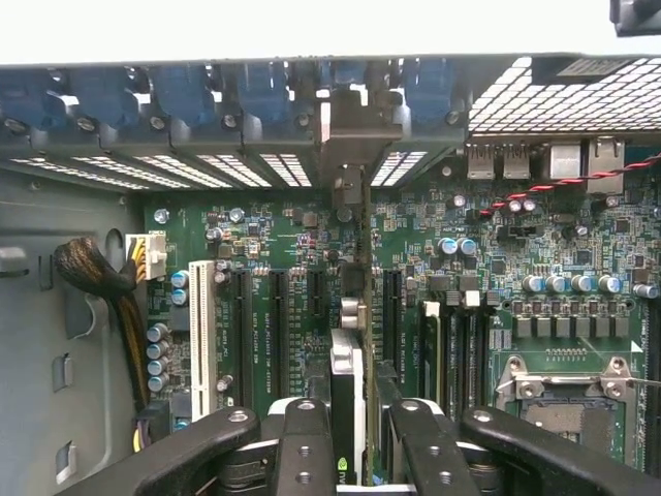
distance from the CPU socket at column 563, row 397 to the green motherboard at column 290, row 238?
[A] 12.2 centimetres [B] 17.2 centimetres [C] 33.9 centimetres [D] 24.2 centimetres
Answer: B
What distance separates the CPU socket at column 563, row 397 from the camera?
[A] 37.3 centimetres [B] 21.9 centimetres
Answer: B
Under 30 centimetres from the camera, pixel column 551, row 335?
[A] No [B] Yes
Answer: B
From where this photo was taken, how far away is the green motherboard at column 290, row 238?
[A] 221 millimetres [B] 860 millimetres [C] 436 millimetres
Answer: A
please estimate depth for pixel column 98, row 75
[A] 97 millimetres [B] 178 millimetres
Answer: A
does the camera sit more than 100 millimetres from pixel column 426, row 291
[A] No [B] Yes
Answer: B
